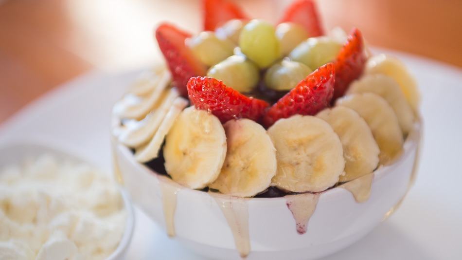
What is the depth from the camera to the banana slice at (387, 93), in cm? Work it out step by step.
Edge pixels: (350, 84), (413, 127)
True span across the view ≈ 3.5 cm
Apparent span = √((413 - 350)² + (127 - 84)²) = 76 px
Focal length ≈ 750 px
Distance = focal length × true span / apparent span = 750 × 3.5 / 76 = 34.5 cm
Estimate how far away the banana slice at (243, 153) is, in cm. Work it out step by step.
Edge pixels: (243, 118), (243, 197)
True span across the view ≈ 3.3 cm
Apparent span = 197 - 118 = 79 px
Distance = focal length × true span / apparent span = 750 × 3.3 / 79 = 31.3 cm
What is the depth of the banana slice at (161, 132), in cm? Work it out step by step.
Edge pixels: (186, 100), (140, 162)
True span across the view ≈ 3.4 cm
Apparent span = √((186 - 140)² + (162 - 100)²) = 77 px
Distance = focal length × true span / apparent span = 750 × 3.4 / 77 = 33.1 cm
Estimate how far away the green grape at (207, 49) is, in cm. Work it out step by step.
Edge pixels: (199, 61), (232, 41)
True span across the view ≈ 1.8 cm
Apparent span = √((232 - 199)² + (61 - 41)²) = 39 px
Distance = focal length × true span / apparent span = 750 × 1.8 / 39 = 34.6 cm
